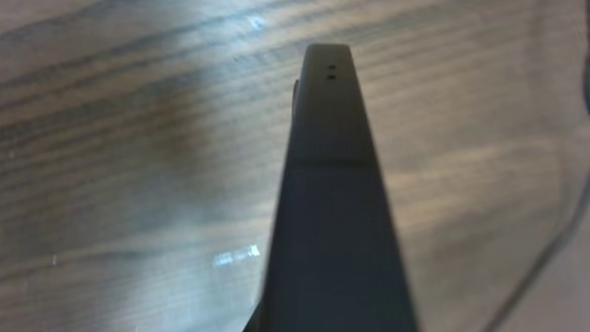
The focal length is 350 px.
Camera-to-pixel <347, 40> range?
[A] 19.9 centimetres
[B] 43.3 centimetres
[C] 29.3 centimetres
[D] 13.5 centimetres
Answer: [A] 19.9 centimetres
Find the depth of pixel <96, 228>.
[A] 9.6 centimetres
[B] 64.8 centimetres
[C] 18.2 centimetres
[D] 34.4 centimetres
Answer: [C] 18.2 centimetres
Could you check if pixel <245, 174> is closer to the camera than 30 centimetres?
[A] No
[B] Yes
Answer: [B] Yes
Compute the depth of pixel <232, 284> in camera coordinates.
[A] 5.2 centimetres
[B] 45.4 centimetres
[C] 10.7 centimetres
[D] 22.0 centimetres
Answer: [D] 22.0 centimetres
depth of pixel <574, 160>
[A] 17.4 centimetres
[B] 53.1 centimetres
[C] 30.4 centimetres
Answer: [C] 30.4 centimetres
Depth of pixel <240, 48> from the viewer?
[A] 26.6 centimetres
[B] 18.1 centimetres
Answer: [B] 18.1 centimetres
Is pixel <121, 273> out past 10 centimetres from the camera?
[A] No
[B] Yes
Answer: [B] Yes
